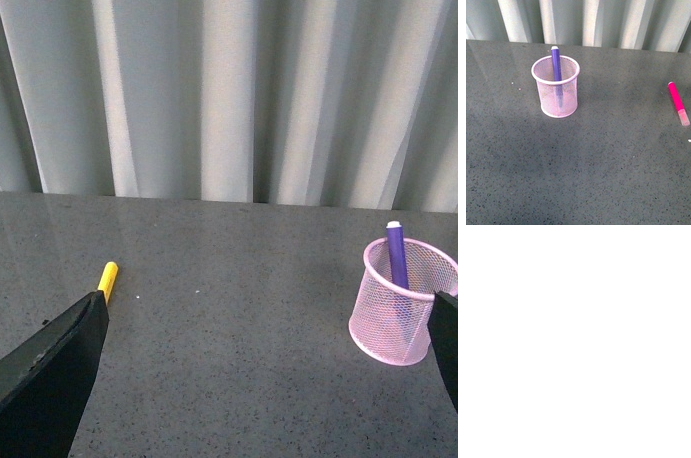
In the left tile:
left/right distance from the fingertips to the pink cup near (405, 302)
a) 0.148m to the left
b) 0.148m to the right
b) 0.148m to the right
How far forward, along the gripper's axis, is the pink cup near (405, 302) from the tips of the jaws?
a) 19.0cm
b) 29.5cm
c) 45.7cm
a) 19.0cm
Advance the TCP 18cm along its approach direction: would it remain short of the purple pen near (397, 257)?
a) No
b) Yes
b) Yes
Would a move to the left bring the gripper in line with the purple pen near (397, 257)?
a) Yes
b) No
b) No
